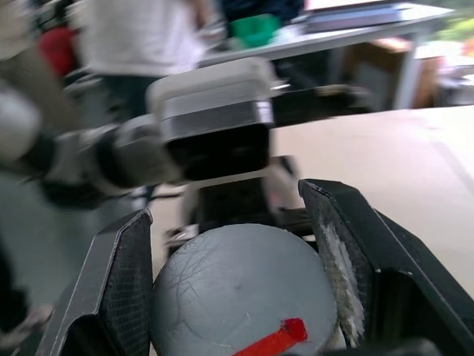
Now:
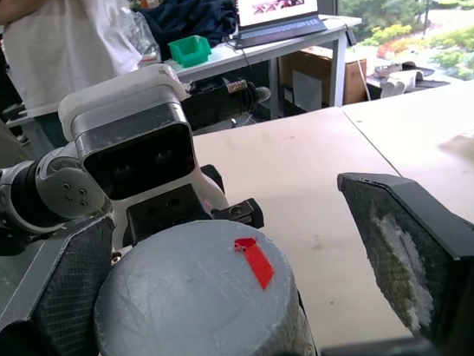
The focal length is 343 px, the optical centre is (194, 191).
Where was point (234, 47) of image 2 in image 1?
[302, 30]
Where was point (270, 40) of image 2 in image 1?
[342, 26]
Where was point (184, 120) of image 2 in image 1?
moved
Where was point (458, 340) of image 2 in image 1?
on the gripper
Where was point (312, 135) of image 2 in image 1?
[379, 137]
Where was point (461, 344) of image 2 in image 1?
on the gripper
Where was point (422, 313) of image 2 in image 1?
on the gripper
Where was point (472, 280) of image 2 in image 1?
on the gripper
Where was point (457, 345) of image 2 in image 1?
on the gripper
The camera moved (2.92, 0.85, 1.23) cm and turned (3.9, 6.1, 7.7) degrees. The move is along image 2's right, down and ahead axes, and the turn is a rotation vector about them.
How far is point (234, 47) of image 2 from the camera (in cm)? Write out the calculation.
Match in image 1: (302, 30)
Lens distortion: small
With the camera's turn undone = (302, 30) rotated by (-3.9, -6.1, -7.7) degrees = (241, 51)
Disparity in x = 241 - 234 = 7 px, too small to triangulate
Estimated depth ~ 121.7 cm
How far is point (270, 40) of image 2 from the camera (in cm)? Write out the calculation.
Match in image 1: (342, 26)
Lens distortion: small
With the camera's turn undone = (342, 26) rotated by (-3.9, -6.1, -7.7) degrees = (277, 44)
Disparity in x = 277 - 270 = 7 px, too small to triangulate
Estimated depth ~ 117.4 cm
